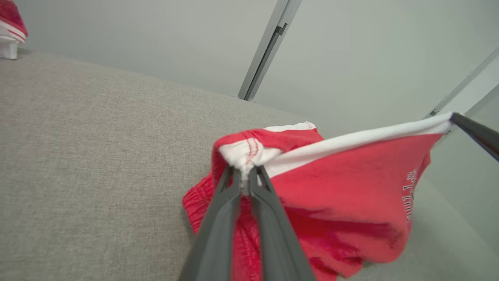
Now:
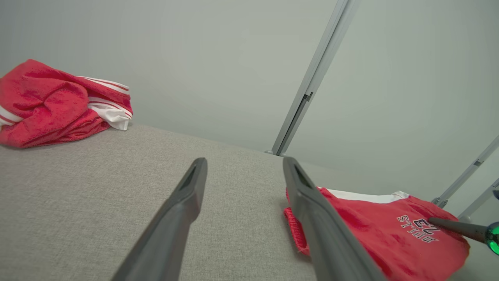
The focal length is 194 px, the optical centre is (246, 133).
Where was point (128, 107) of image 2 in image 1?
[19, 24]
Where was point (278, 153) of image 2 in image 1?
[245, 98]
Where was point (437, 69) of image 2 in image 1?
[420, 8]
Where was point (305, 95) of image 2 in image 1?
[278, 27]
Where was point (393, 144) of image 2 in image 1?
[362, 91]
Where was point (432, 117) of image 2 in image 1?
[404, 63]
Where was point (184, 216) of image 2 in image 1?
on the gripper
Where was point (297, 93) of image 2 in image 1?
[269, 24]
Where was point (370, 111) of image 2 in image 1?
[346, 53]
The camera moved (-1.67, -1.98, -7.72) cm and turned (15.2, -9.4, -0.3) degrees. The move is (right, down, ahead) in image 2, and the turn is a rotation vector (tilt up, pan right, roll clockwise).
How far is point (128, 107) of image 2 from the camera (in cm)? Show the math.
Same point in image 1: (19, 24)
Lens distortion: too large to triangulate
Depth ≈ 38.0 cm
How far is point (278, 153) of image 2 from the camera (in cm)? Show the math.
Same point in image 1: (245, 98)
Lens distortion: small
Corrected for the turn = (245, 98) rotated by (-15.2, 9.4, 0.3) degrees = (277, 150)
Shift in y = 150 − 153 = -3 px, too small to triangulate
Depth ≈ 77.0 cm
